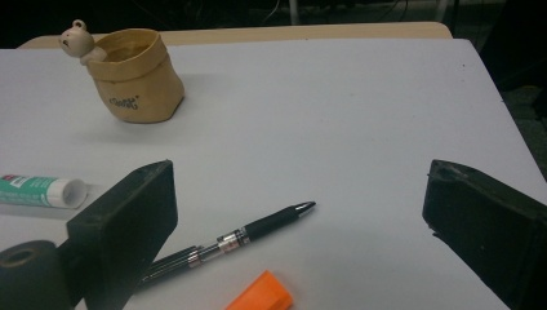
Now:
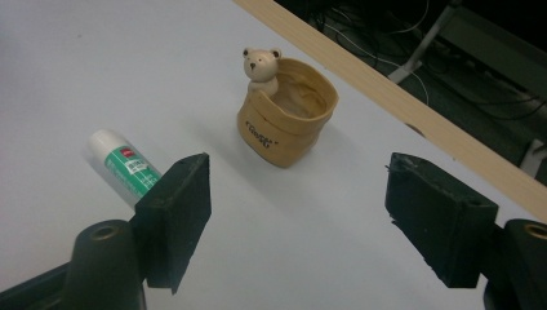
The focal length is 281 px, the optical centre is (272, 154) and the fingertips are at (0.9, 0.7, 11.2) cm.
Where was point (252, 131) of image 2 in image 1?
[117, 103]
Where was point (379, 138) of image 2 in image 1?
[241, 60]
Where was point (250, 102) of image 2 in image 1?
[96, 79]
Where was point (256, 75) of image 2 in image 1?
[74, 49]
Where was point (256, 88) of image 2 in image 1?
[86, 62]
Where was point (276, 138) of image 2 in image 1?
[134, 92]
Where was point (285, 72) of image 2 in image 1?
[119, 48]
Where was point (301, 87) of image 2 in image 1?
[136, 50]
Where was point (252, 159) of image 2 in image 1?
[138, 129]
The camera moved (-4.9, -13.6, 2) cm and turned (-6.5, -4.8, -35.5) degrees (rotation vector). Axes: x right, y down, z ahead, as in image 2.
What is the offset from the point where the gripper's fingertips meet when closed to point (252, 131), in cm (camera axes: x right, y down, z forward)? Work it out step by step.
Same point in image 1: (117, 103)
Lens distortion: small
With the camera's turn undone = (117, 103) rotated by (6.5, 4.8, 35.5) degrees = (207, -2)
Shift in y = -2 - 131 = -133 px
Pixels from centre = -2 - 154 = -156 px
Depth = (focal length * move down - pixels from centre * move ahead) / shift = (281 * (-13.6) - (-156) * 2) / (-133) = (-3821.6 - (-312)) / (-133) = -3509.6 / (-133) = 26.4 cm
Right of the camera = (x - centre x) * depth / focal length = (252 - 272) * 26.4 / 281 = -1.9 cm
Down from the camera = (y - centre y) * depth / focal length = (131 - 154) * 26.4 / 281 = -2.2 cm
Offset = (right, down, depth) - fingertips = (-1.9, -2.2, 26.4) - (0.9, 0.7, 11.2) = (-2.8, -2.9, 15.2) cm
Would closing now pinch that exact spot? no
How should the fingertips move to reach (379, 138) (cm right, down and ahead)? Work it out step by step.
Same point in image 1: (241, 60)
Lens distortion: small
With the camera's turn undone = (241, 60) rotated by (6.5, 4.8, 35.5) degrees = (335, 31)
Shift in y = 31 - 138 = -107 px
Pixels from centre = 31 - 154 = -123 px
Depth = (focal length * move down - pixels from centre * move ahead) / shift = (281 * (-13.6) - (-123) * 2) / (-107) = (-3821.6 - (-246)) / (-107) = -3575.6 / (-107) = 33.4 cm
Right of the camera = (x - centre x) * depth / focal length = (379 - 272) * 33.4 / 281 = 12.7 cm
Down from the camera = (y - centre y) * depth / focal length = (138 - 154) * 33.4 / 281 = -1.9 cm
Offset = (right, down, depth) - fingertips = (12.7, -1.9, 33.4) - (0.9, 0.7, 11.2) = (11.8, -2.6, 22.2) cm
Would closing now pinch that exact spot? no
